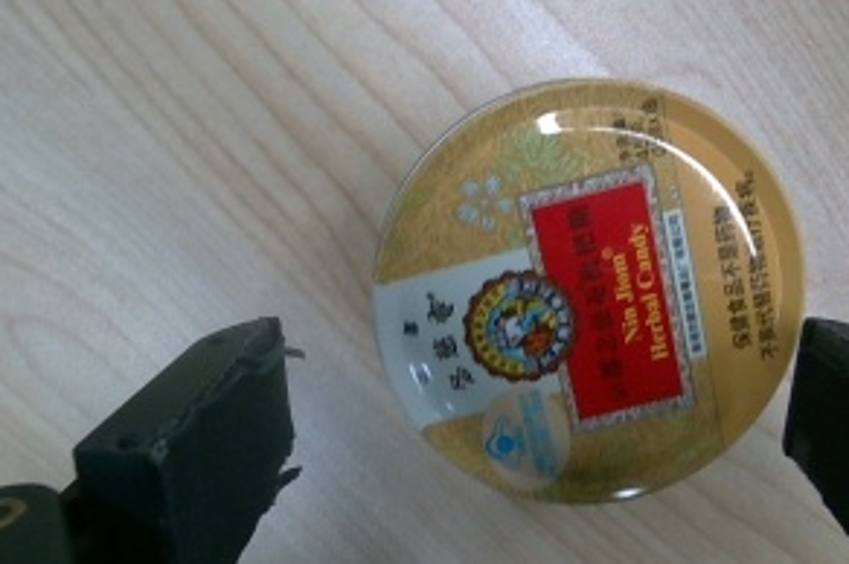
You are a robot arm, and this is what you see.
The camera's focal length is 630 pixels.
How wide does the round gold candy tin @ (588, 280) measure?
(A) 6.7 cm
(B) 0.7 cm
(C) 3.1 cm
(D) 1.5 cm
A

